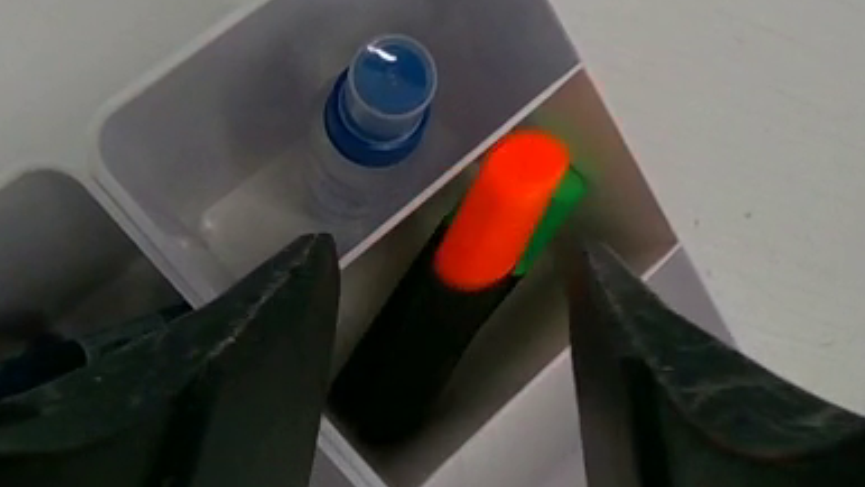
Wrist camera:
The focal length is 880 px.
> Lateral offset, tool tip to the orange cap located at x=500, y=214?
1.0 centimeters right.
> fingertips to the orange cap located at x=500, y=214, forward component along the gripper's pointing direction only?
4.1 centimeters.
